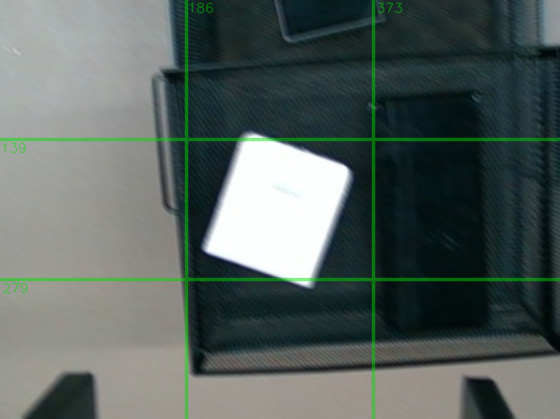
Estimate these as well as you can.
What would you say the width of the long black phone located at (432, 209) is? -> 6.6 cm
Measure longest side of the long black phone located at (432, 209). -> 15.6 cm
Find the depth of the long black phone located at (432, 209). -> 40.7 cm
